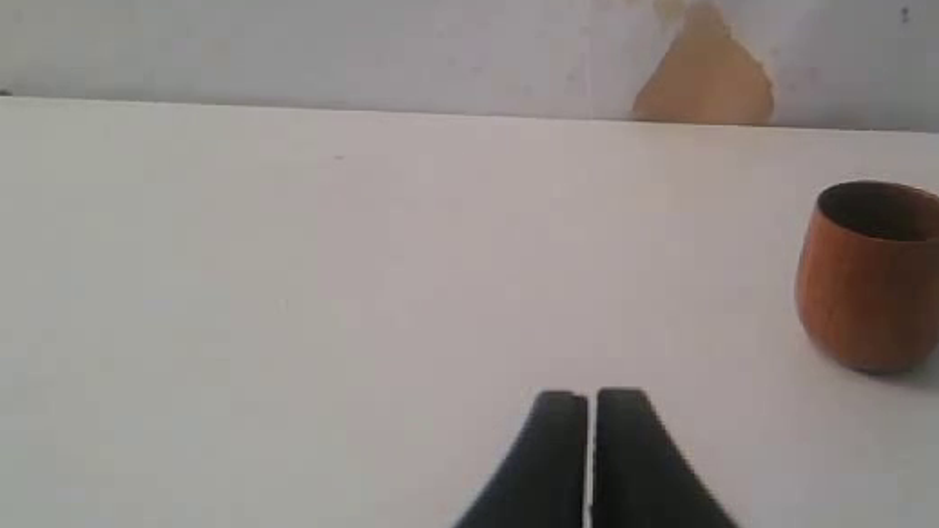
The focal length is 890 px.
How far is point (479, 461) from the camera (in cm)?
38.6
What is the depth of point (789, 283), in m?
0.519
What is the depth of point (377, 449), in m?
0.394
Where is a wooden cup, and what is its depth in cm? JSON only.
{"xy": [878, 273], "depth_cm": 40.9}
